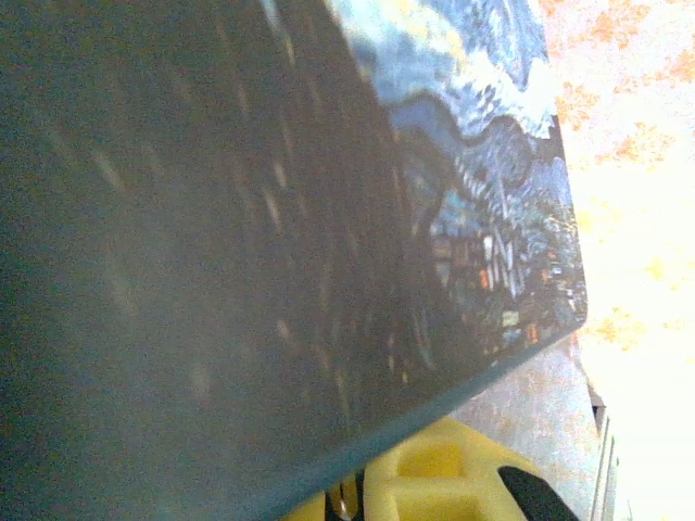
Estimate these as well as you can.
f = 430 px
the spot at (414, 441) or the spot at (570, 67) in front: spot at (414, 441)
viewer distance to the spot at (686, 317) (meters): 0.492
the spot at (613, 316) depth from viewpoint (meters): 0.535
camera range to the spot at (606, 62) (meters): 0.488
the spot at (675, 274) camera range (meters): 0.490
